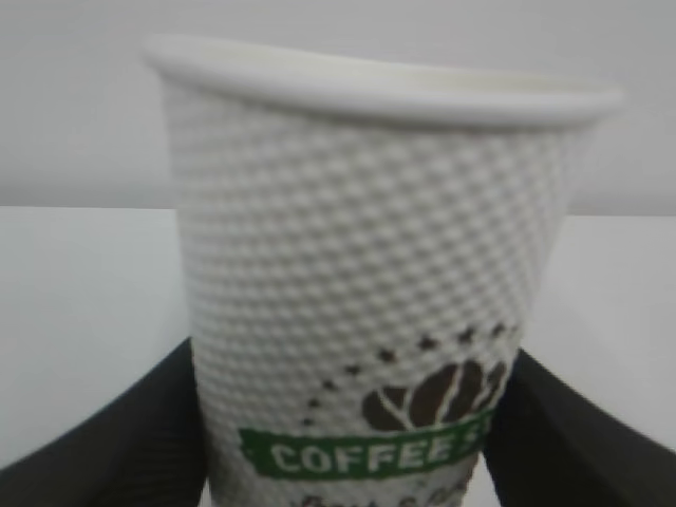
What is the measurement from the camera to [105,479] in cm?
6.3

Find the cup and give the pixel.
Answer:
(369, 285)

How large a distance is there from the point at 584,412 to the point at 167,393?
0.063 meters

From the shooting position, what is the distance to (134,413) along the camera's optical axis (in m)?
0.076

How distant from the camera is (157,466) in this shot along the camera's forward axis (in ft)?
0.253

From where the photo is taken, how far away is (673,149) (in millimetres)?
348

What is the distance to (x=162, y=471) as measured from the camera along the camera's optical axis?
0.078 metres

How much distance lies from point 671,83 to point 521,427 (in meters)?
0.317

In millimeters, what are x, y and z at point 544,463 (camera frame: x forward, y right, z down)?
(77, 30, 33)

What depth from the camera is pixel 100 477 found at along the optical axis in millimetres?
63

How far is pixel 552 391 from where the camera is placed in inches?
3.23

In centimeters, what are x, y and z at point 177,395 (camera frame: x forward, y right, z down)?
(8.4, -2.6, 2.6)

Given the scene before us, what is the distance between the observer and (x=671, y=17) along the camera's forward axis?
298 millimetres
